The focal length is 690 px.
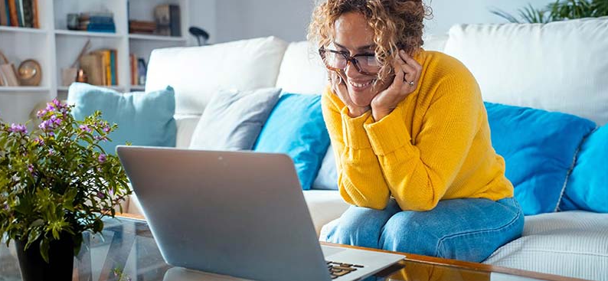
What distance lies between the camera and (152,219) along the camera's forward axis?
1.05m

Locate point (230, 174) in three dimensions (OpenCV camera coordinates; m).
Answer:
(-0.10, 0.04, 0.89)

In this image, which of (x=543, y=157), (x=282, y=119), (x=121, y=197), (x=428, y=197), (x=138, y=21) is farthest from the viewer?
(x=138, y=21)

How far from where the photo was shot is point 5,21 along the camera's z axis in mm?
3918

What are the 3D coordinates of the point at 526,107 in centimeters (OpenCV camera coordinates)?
(63, -9, 195)

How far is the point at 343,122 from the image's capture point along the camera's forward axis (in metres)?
1.46

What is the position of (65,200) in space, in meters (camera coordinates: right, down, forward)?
(-0.33, 0.08, 0.93)

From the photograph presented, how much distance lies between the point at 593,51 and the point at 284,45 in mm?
1343

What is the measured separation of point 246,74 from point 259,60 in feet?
0.28

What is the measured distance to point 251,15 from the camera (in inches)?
190

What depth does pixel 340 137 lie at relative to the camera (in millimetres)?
1543

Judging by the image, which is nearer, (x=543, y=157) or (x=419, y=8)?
(x=419, y=8)

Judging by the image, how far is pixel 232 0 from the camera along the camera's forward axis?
4.91 m

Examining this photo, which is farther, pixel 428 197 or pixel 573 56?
pixel 573 56

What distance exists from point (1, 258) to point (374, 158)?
740 mm

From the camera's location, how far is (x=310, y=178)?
229cm

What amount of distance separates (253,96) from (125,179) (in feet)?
5.34

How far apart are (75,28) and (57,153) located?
3518 millimetres

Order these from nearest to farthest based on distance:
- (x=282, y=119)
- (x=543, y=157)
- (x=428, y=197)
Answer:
(x=428, y=197) → (x=543, y=157) → (x=282, y=119)

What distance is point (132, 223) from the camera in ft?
4.69

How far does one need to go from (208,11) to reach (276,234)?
13.9 feet

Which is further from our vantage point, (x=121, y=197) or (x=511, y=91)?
(x=511, y=91)

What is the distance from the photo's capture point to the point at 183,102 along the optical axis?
308 centimetres
